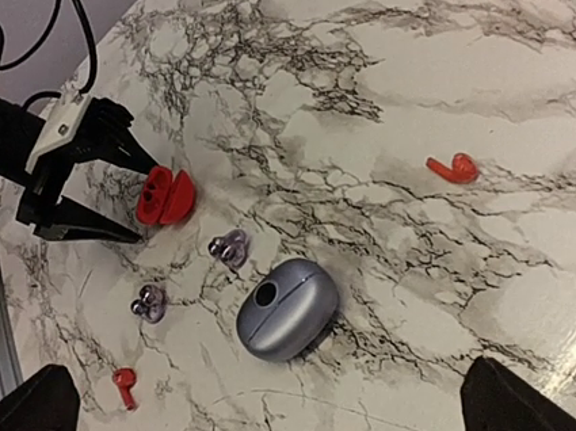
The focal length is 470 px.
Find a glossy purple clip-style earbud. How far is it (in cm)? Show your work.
Location: (229, 250)
Endpoints: (221, 260), (241, 231)
Size in pixels = sqrt((241 - 221)^2 + (260 - 231)^2) = 35 px
True size ≈ 2.5 cm
Depth = focal length * true size / size in pixels = 470 * 2.5 / 35 = 33.6 cm
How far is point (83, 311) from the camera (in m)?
0.38
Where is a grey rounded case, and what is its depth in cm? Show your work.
Location: (293, 304)
Endpoints: (248, 350), (325, 272)
Size in pixels = sqrt((325 - 248)^2 + (350 - 272)^2) = 110 px
True size ≈ 6.1 cm
Depth = focal length * true size / size in pixels = 470 * 6.1 / 110 = 26.1 cm
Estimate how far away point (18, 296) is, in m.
0.46
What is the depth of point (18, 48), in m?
0.70
